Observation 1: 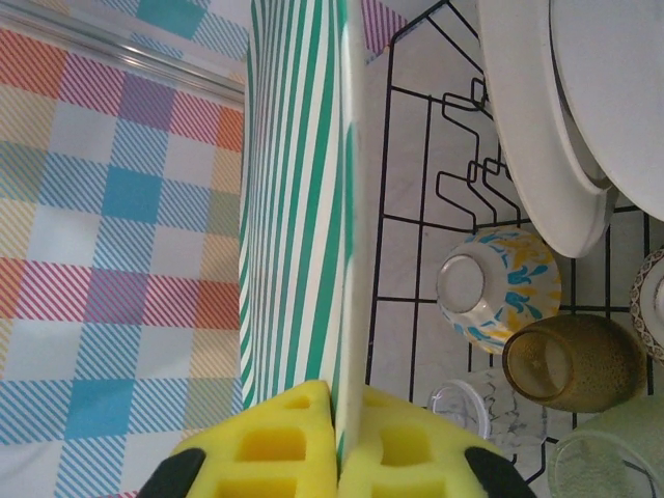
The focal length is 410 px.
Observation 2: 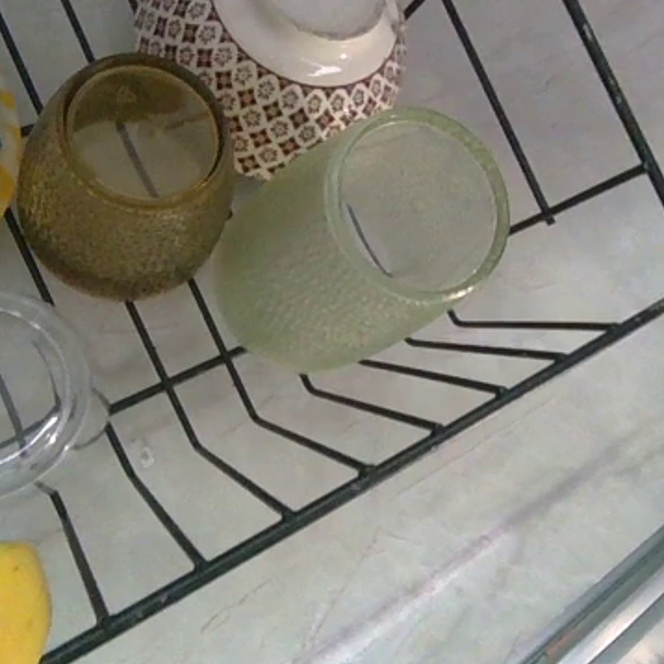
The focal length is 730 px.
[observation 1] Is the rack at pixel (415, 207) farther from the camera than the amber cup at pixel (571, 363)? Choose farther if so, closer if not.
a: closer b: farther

b

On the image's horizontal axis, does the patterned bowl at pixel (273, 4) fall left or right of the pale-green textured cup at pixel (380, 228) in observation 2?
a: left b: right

a

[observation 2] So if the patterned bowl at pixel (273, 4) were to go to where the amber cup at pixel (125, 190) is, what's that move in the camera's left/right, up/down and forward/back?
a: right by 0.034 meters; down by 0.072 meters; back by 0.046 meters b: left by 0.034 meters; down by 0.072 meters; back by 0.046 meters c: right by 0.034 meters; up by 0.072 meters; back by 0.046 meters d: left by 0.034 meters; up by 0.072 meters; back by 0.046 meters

b

